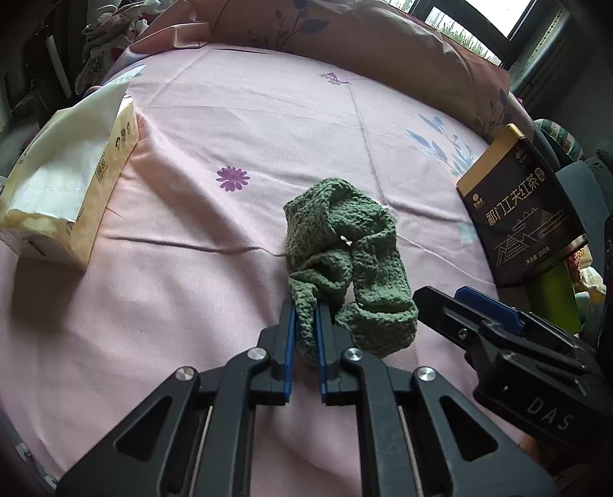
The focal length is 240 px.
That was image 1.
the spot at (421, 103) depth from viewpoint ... 40.5 centimeters
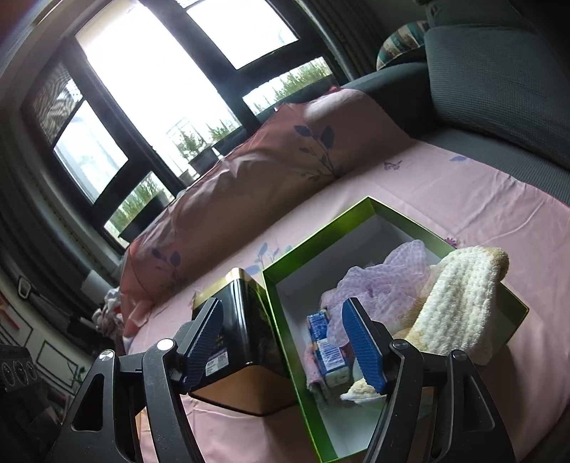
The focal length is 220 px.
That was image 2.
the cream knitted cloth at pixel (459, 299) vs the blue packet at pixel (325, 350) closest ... The cream knitted cloth
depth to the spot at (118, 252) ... 127.3 centimeters
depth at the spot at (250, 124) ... 112.5 centimeters
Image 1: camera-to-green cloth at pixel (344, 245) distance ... 12.0 centimeters
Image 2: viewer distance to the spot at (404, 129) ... 52.6 centimeters
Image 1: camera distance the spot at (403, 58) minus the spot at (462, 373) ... 23.5 centimeters
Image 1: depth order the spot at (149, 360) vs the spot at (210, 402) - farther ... The spot at (149, 360)
